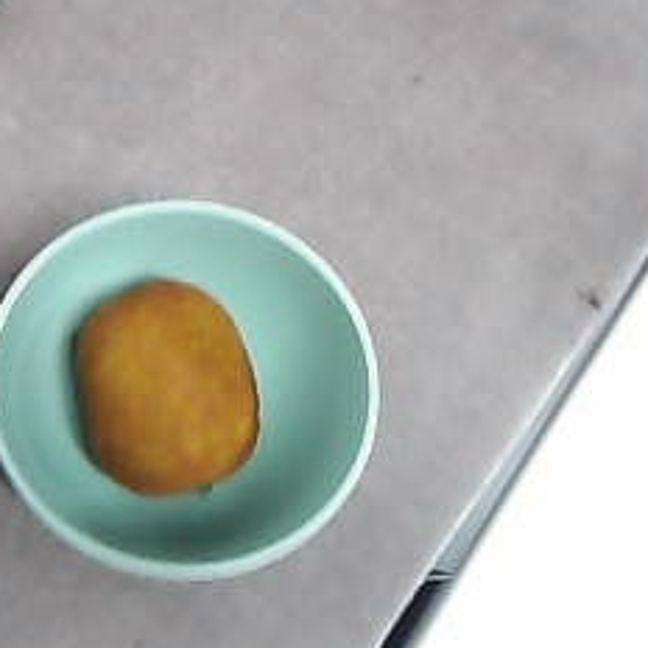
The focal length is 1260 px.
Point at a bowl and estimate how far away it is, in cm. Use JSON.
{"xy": [291, 308], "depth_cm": 41.5}
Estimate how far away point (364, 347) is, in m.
0.40
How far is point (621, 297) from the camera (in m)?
0.47
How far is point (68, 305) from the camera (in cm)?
41.5
